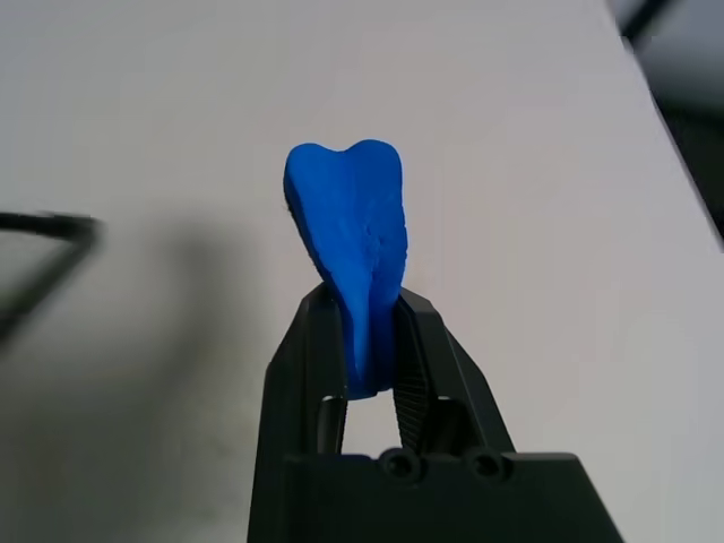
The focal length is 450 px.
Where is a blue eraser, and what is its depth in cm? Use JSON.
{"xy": [343, 195], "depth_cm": 12.3}
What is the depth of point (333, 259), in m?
0.114
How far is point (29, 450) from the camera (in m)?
0.179
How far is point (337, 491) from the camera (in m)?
0.063
